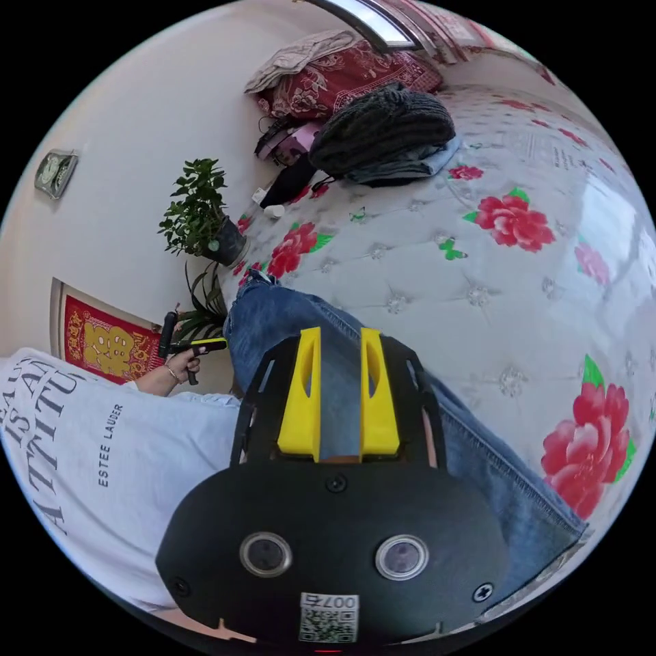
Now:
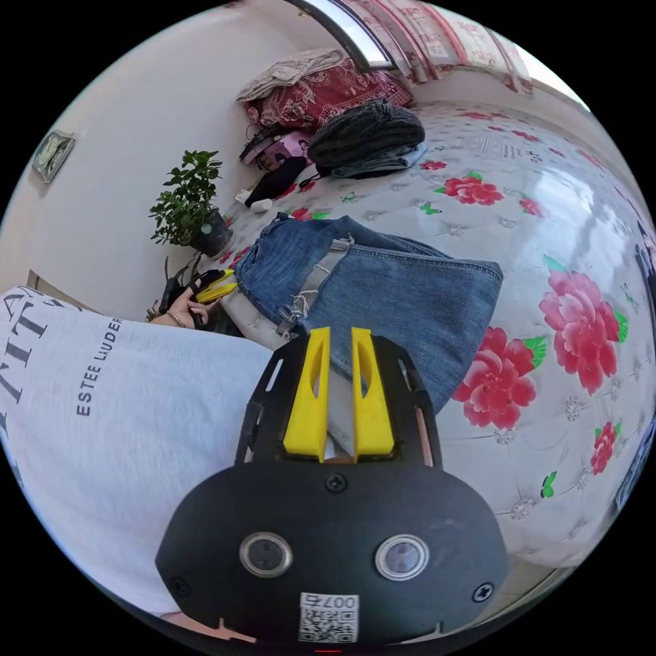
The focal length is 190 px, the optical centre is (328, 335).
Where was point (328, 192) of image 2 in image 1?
[338, 203]
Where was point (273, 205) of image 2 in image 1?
[285, 211]
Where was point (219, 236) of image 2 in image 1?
[231, 246]
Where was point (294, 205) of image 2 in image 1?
[303, 216]
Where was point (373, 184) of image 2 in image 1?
[389, 197]
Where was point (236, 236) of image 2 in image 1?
[249, 245]
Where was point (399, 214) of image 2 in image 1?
[411, 254]
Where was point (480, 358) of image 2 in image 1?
hidden
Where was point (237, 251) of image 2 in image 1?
[248, 263]
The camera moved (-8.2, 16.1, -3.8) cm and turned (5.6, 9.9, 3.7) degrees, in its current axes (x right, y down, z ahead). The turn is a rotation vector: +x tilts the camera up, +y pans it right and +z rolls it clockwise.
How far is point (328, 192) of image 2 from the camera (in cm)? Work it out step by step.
Match in image 1: (338, 203)
Lens distortion: too large to triangulate
Estimated depth ≈ 56.5 cm
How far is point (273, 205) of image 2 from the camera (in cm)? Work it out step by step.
Match in image 1: (285, 211)
Lens distortion: too large to triangulate
Estimated depth ≈ 74.7 cm
